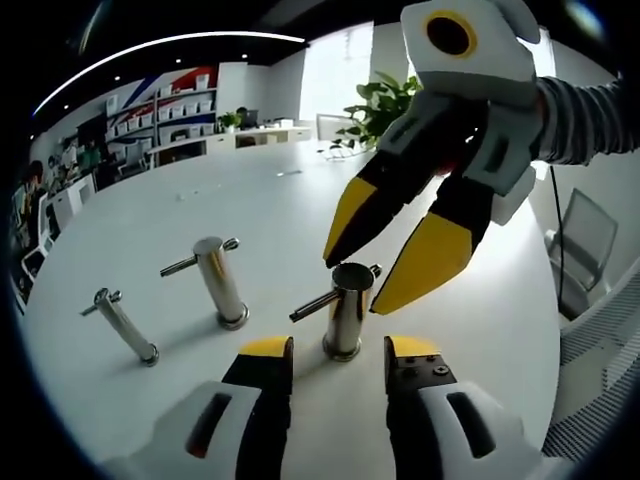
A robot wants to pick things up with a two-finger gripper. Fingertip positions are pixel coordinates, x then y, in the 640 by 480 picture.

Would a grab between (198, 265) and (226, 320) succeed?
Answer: Yes

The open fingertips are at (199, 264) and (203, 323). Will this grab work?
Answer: Yes

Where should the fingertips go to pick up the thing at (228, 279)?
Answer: [[163, 310], [259, 270]]

